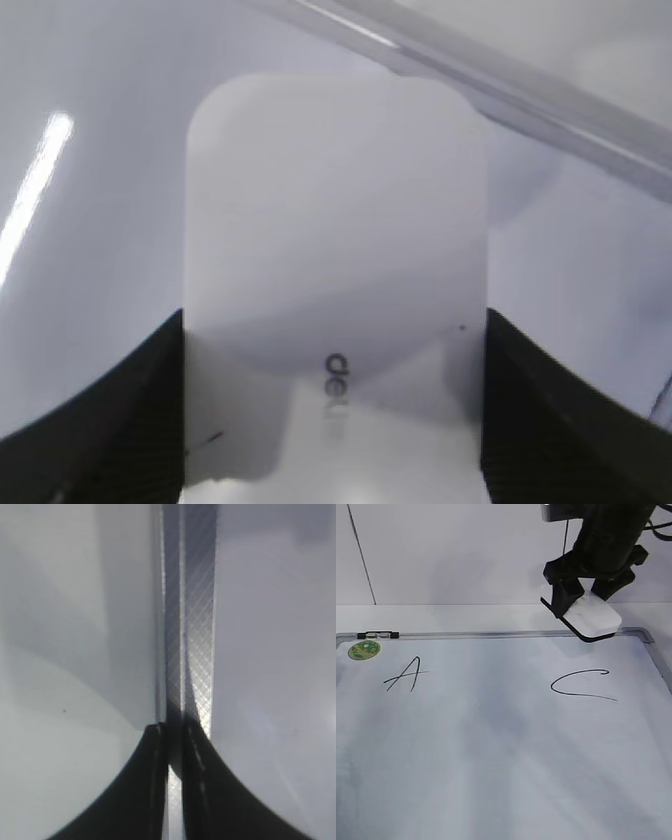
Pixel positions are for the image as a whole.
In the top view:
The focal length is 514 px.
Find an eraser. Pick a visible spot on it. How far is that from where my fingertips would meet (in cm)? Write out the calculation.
Where the fingertips would meet: at (333, 341), depth ≈ 12.1 cm
Eraser: at (336, 264), depth ≈ 10.5 cm
Forward = object depth - fingertip depth = 10.5 - 12.1 = -1.6 cm
Right of the fingertips ≈ 0.1 cm
Down from the fingertips ≈ -1.9 cm
Total distance = √(forward² + right² + down²) = √((-1.6)² + 0.1² + (-1.9)²) = 2.5 cm
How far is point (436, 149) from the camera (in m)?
0.106
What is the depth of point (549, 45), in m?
0.242
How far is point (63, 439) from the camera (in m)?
0.069
